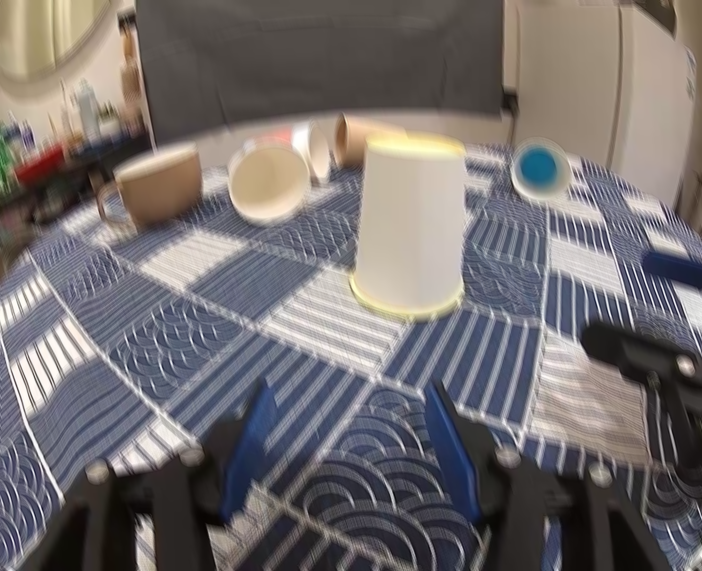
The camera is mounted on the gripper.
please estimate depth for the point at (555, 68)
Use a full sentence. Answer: The point at (555, 68) lies at roughly 75.3cm from the camera.
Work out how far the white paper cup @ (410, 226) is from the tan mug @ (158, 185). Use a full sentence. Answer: The white paper cup @ (410, 226) and the tan mug @ (158, 185) are 25.5cm apart.
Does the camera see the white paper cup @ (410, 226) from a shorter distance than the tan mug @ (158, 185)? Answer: Yep
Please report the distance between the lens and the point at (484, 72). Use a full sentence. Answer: Relative to the camera, the point at (484, 72) sits at a depth of 92.1cm.
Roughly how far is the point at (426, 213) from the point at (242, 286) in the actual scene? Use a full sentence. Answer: The point at (426, 213) and the point at (242, 286) are 12.9cm apart.
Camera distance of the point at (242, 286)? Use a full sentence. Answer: The z-distance from the camera to the point at (242, 286) is 21.8cm.
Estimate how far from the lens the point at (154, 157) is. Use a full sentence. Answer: The camera sees the point at (154, 157) at a depth of 33.1cm.
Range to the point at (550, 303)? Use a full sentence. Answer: The camera's distance to the point at (550, 303) comes out to 19.6cm.
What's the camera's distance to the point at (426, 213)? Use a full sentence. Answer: The point at (426, 213) lies at roughly 16.0cm from the camera.
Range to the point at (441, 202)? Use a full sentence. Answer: From the viewpoint of this photo, the point at (441, 202) is 15.9cm away.
